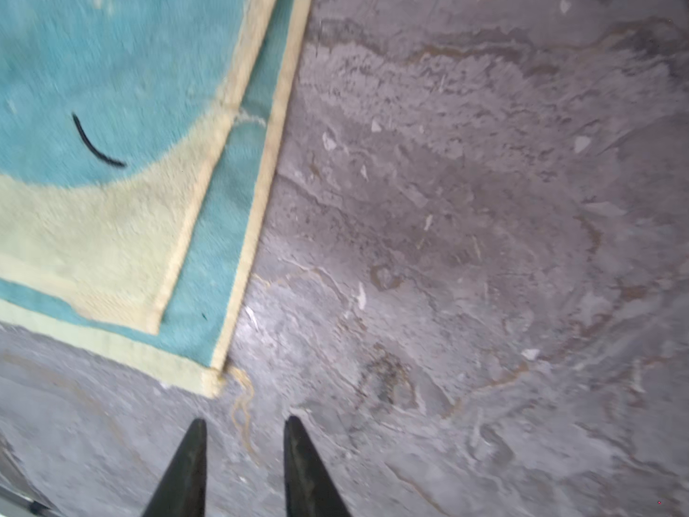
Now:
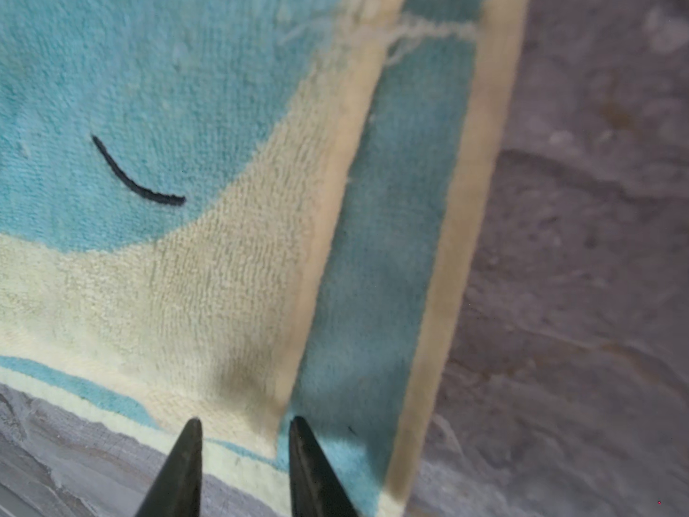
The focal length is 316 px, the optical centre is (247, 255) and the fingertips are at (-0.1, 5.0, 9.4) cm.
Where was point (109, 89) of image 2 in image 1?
[92, 92]
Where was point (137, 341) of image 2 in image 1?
[76, 248]
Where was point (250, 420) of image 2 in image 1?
[145, 311]
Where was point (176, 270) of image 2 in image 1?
[113, 204]
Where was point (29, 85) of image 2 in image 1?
[28, 69]
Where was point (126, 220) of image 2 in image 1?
[83, 170]
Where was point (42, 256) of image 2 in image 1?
[4, 183]
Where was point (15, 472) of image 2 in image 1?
out of view
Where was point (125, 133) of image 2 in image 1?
[97, 119]
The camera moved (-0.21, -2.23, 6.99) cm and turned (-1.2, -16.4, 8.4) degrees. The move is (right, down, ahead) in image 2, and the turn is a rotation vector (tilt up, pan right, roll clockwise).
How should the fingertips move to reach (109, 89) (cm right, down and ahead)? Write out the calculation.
Same point in image 1: (92, 92)
Lens distortion: small
Corrected for the turn = (92, 92) rotated by (1.2, 16.4, -8.4) degrees = (172, 116)
Shift in x = 172 - 109 = 63 px
Pixels from centre = 172 - 247 = -75 px
Depth = (focal length * move right - pixels from centre * move ahead) / shift = (316 * (-0.21) - (-75) * 6.99) / 63 = (-66.36 - (-524.25)) / 63 = 457.89 / 63 = 7.3 cm
Right of the camera: about -3.2 cm
Down from the camera: about -3.6 cm
From the fingertips = (right, down, depth) - fingertips = (-3.2, -3.6, 7.3) - (-0.1, 5.0, 9.4) = (-3.1, -8.6, -2.1) cm
Would the fingertips close on that exact spot? no
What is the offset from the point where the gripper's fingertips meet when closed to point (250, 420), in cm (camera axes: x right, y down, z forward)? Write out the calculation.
Same point in image 1: (145, 311)
Lens distortion: small
Corrected for the turn = (145, 311) rotated by (1.2, 16.4, -8.4) degrees = (247, 309)
Shift in y = 309 - 420 = -111 px
Pixels from centre = 309 - 255 = 54 px
Depth = (focal length * move down - pixels from centre * move ahead) / shift = (316 * (-2.23) - 54 * 6.99) / (-111) = (-704.68 - 377.46) / (-111) = -1082.14 / (-111) = 9.7 cm
Right of the camera: about 0.1 cm
Down from the camera: about 4.7 cm
From the fingertips = (right, down, depth) - fingertips = (0.1, 4.7, 9.7) - (-0.1, 5.0, 9.4) = (0.2, -0.3, 0.3) cm
Would the fingertips close on that exact spot? yes
